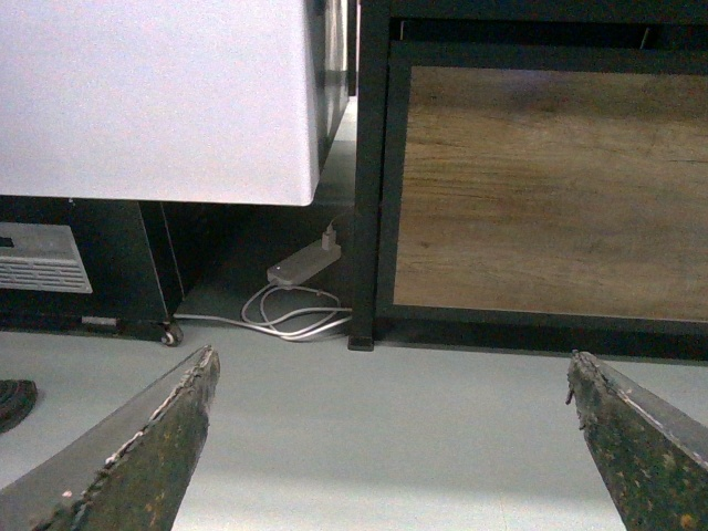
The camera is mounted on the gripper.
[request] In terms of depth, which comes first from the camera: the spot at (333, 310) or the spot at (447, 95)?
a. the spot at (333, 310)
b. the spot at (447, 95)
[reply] b.
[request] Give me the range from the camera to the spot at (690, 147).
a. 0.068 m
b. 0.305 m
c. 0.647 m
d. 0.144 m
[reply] c.
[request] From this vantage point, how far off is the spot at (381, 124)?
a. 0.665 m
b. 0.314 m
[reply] a.
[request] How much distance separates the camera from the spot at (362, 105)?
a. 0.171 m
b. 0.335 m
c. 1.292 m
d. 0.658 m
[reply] d.
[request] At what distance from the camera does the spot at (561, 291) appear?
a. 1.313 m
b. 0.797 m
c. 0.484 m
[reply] b.
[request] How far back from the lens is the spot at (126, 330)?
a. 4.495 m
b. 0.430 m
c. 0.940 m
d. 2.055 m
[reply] c.
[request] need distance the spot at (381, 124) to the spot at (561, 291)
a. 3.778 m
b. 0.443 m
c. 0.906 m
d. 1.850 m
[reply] b.
